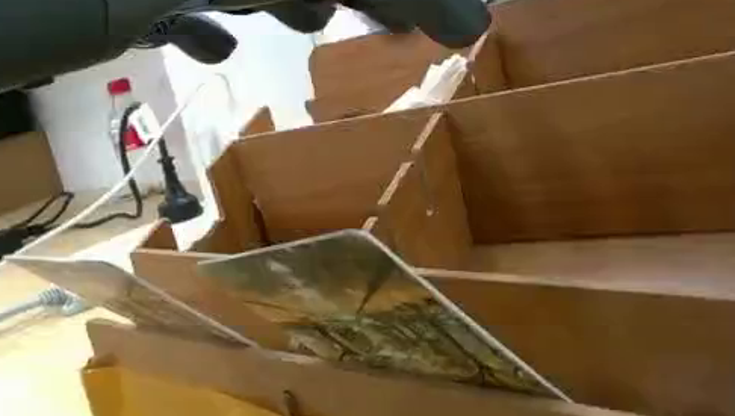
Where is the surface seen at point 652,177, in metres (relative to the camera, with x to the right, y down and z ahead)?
(0.081, -0.009, 0.190)

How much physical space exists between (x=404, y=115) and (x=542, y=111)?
0.143 ft

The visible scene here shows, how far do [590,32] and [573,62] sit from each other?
0.011 metres

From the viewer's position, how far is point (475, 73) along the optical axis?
0.718ft

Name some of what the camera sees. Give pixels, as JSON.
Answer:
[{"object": "patterned card", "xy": [375, 318]}]

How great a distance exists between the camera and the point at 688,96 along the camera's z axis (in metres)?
0.176

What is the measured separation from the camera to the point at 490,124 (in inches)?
8.03

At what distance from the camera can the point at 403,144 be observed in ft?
0.714

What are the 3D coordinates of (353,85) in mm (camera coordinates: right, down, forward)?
(-6, -50, 264)

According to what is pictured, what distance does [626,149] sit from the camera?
190 mm

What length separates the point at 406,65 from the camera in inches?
9.94

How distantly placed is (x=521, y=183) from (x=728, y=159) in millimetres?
56

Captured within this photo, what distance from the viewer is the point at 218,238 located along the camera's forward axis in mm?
236

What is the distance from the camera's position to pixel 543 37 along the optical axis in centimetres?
22.4
